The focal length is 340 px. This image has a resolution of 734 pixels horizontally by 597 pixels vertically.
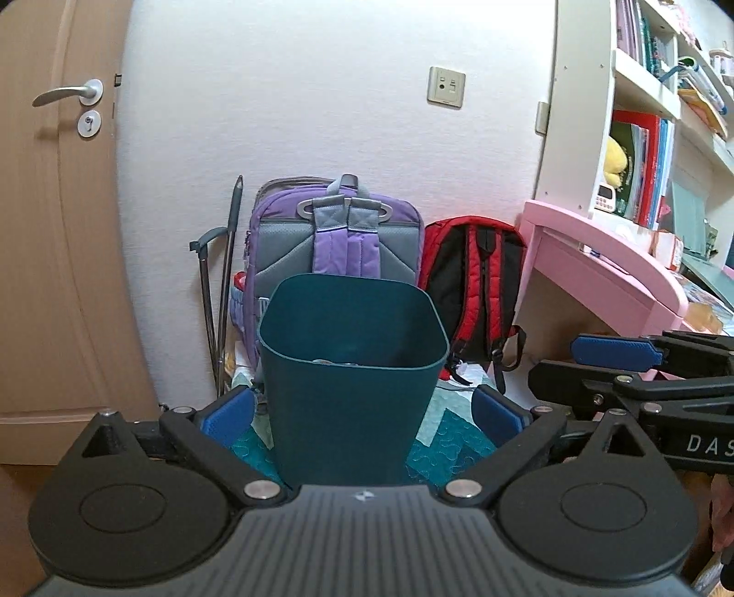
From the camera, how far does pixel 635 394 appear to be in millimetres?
94

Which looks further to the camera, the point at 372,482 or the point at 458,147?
the point at 458,147

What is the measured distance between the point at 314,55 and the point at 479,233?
0.530 m

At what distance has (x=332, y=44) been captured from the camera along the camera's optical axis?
0.553 m

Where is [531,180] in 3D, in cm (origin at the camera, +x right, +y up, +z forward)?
(43.1, 32.1, 76.4)

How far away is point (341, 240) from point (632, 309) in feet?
1.751

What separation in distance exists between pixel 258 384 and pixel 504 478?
64.5 cm

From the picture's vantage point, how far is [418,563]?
4.0cm

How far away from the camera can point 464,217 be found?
71.7 centimetres

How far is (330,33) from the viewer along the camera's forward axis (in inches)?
21.26

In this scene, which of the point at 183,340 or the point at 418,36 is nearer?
the point at 418,36

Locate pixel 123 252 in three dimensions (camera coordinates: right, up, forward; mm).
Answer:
(-565, 126, 663)

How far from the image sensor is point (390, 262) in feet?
1.918

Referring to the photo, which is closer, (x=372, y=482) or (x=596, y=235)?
(x=372, y=482)

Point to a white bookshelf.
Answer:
[641,82]

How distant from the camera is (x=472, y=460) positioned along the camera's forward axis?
0.576 m

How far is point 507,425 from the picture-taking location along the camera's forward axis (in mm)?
105

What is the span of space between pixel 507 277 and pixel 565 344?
0.507 m
